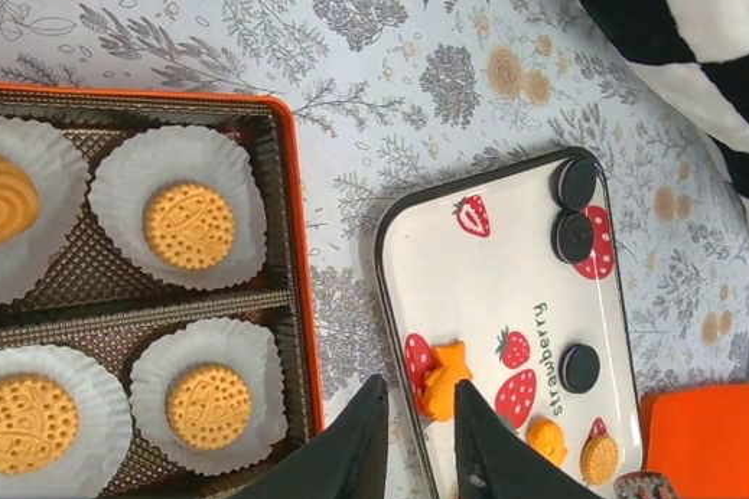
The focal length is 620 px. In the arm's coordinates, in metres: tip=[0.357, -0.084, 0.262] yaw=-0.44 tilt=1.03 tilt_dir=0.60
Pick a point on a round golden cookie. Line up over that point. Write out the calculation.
Round golden cookie: pixel (18, 423)
Going straight down, the gripper lands at: (144, 326)
Gap right in the picture ≈ -0.058 m
Gap up in the picture ≈ -0.044 m
Picture right, in the arm's axes = (cos(yaw), sin(yaw)) = (cos(-0.44), sin(-0.44)) = (0.905, -0.426)
Picture up, in the arm's axes = (-sin(yaw), cos(yaw)) = (0.426, 0.905)
Move = gap right · picture right + gap up · picture up = -0.058 · (0.905, -0.426) + (-0.044) · (0.426, 0.905) = (-0.071, -0.015) m
Target = tip + move = (0.357, -0.084) + (-0.071, -0.015) = (0.286, -0.099) m
Distance to move = √((-0.071)² + (-0.015)²) = 0.073 m
Lined up to begin with (within 0.02 m)? 0.073 ≥ 0.02, so no
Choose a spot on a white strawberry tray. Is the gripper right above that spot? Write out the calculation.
White strawberry tray: pixel (481, 289)
Going straight down, the gripper lands at: (144, 326)
Gap right in the picture ≈ 0.260 m
Gap up in the picture ≈ 0.016 m
Picture right, in the arm's axes = (cos(yaw), sin(yaw)) = (cos(-0.44), sin(-0.44)) = (0.905, -0.426)
Picture up, in the arm's axes = (-sin(yaw), cos(yaw)) = (0.426, 0.905)
Move = gap right · picture right + gap up · picture up = 0.260 · (0.905, -0.426) + 0.016 · (0.426, 0.905) = (0.242, -0.096) m
Target = tip + move = (0.357, -0.084) + (0.242, -0.096) = (0.599, -0.180) m
Distance to move = √(0.242² + (-0.096)²) = 0.260 m
Lined up (within 0.02 m)? 0.260 ≥ 0.02, so no
